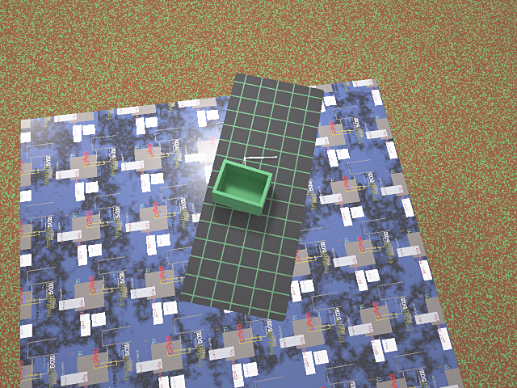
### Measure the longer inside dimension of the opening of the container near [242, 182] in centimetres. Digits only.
10

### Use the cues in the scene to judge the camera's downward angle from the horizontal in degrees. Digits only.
70

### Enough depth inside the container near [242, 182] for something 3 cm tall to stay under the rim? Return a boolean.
true

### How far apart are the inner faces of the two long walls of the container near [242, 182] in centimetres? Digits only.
7

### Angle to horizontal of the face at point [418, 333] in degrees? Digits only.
0

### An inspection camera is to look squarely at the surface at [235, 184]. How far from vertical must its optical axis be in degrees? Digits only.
0

